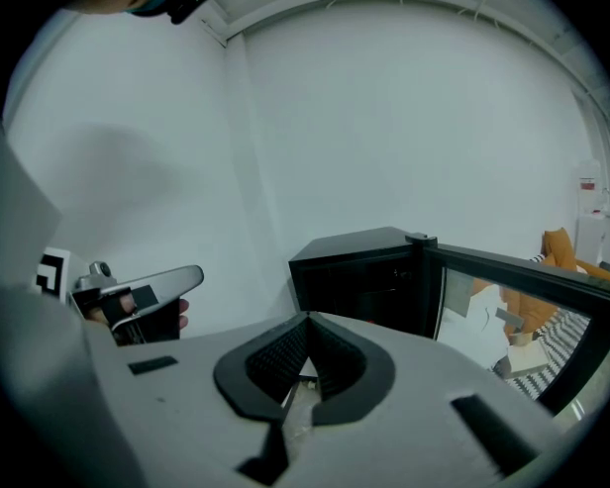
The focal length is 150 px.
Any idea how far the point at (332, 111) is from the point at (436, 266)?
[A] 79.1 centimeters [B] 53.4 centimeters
[A] 79.1 centimeters
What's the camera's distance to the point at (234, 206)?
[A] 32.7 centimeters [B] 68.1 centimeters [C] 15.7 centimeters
[B] 68.1 centimeters
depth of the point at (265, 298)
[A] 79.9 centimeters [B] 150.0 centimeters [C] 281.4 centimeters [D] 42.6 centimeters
[A] 79.9 centimeters
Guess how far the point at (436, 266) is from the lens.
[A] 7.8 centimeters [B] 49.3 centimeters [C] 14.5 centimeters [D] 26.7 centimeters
[D] 26.7 centimeters
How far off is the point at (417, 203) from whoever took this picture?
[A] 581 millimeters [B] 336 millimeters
[A] 581 millimeters
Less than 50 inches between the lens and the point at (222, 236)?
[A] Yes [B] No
[A] Yes
